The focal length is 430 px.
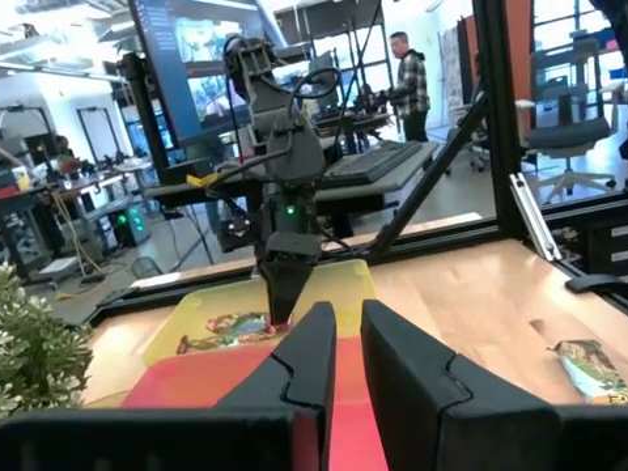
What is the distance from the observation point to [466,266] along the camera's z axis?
641 millimetres

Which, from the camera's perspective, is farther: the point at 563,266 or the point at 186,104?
the point at 186,104

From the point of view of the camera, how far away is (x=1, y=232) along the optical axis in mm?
4035

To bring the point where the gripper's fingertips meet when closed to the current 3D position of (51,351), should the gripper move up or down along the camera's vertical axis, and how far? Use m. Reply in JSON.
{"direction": "down", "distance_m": 0.060}

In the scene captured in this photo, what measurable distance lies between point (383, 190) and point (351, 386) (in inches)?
25.59

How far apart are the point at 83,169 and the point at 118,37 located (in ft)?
5.175

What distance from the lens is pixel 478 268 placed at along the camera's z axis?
2.043ft

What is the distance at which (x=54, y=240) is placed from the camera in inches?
172.14

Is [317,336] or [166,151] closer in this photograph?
[317,336]

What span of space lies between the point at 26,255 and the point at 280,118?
4.835 metres

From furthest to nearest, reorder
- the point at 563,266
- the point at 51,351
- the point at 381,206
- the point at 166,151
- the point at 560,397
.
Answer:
the point at 166,151
the point at 381,206
the point at 563,266
the point at 560,397
the point at 51,351

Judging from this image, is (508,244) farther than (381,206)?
No

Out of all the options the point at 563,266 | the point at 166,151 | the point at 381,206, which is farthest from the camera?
the point at 166,151

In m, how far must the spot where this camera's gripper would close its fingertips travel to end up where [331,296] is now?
0.501

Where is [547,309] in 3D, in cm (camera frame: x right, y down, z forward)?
(26.5, 8.4, 48.4)

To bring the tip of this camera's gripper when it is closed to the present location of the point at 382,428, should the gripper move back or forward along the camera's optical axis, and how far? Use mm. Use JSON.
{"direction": "back", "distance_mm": 22}

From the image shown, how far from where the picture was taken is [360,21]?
13.568ft

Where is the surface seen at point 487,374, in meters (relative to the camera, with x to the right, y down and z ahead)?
(0.027, 0.022, 0.067)

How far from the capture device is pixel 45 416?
34 mm

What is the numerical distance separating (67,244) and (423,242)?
4.630 m

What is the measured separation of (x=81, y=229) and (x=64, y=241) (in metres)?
0.209

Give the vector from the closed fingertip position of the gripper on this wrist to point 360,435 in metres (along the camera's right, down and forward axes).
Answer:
(0.032, 0.149, 0.247)

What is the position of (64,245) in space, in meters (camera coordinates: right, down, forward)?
(-2.648, 0.104, 4.413)

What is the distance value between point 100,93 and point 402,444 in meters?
6.012

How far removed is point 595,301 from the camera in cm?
47.6

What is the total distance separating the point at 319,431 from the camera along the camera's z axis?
6.2 cm

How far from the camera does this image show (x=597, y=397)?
32.8 cm
